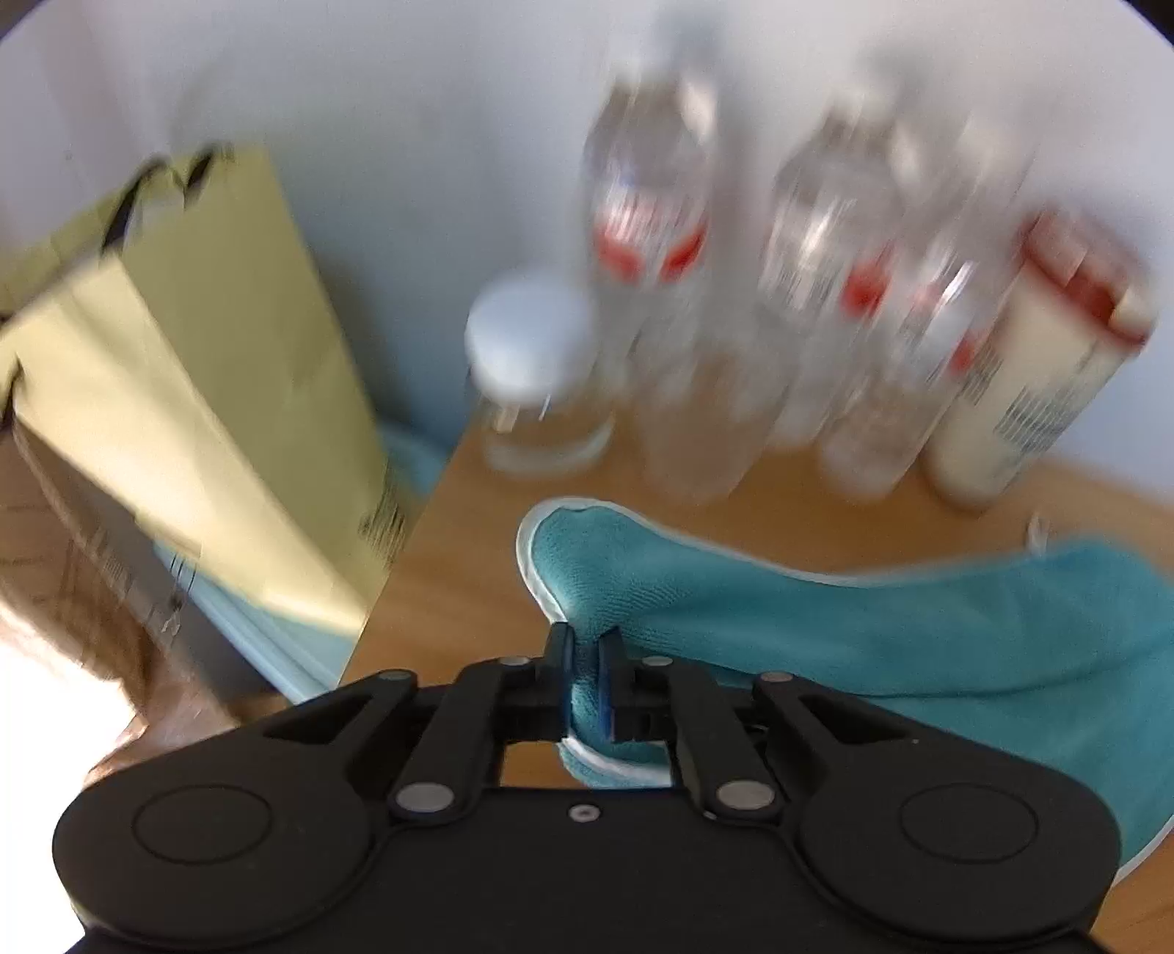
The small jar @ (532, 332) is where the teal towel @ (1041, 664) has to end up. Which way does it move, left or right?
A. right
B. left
B
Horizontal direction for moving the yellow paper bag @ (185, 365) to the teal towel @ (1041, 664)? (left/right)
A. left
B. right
B
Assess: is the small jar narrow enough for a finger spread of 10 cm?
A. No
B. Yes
B
